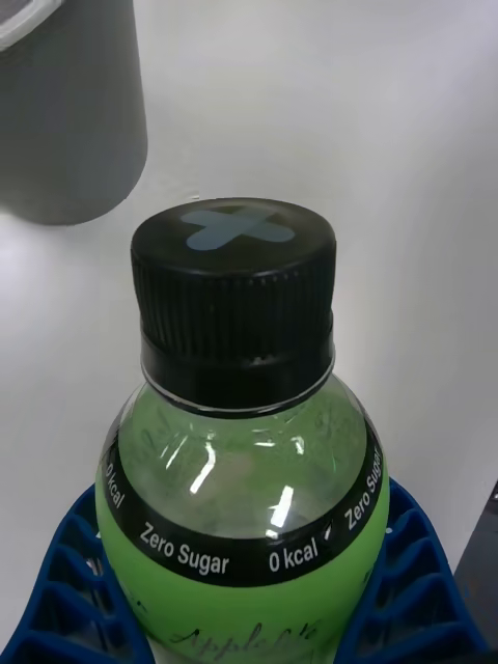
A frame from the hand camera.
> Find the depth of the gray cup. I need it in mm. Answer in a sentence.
It's about 241 millimetres away.
